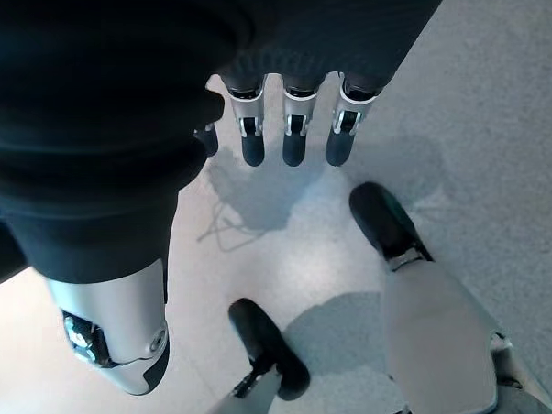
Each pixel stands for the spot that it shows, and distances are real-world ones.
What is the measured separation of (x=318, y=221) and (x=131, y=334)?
17.76 inches

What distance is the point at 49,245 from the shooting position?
69 mm

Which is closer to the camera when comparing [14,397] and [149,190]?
[149,190]

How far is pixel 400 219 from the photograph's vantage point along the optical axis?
0.460m

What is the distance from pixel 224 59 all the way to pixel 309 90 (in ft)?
0.295

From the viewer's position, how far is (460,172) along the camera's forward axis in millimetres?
463

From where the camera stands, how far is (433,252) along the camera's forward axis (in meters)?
0.472

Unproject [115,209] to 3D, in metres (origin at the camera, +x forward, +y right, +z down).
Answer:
(0.065, -0.036, 0.001)

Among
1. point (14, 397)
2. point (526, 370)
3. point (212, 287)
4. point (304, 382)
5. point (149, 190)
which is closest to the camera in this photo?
point (149, 190)

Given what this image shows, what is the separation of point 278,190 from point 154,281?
465mm

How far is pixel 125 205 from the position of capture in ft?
0.214

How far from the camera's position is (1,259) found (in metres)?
0.264

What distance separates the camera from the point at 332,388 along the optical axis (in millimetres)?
507

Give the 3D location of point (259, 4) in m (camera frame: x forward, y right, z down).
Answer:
(0.065, -0.004, -0.043)

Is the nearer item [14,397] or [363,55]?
[363,55]

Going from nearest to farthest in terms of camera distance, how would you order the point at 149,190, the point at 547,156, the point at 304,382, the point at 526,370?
the point at 149,190 → the point at 526,370 → the point at 547,156 → the point at 304,382

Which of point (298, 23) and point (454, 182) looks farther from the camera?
point (454, 182)

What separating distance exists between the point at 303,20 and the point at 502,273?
51.4 centimetres

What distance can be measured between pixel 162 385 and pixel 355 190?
0.586m

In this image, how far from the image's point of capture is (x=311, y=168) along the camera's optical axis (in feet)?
1.755

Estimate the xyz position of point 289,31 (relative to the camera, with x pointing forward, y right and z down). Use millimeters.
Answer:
(77, 3, -44)

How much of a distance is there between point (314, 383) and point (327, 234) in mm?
273

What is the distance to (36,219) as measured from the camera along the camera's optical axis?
0.063 meters
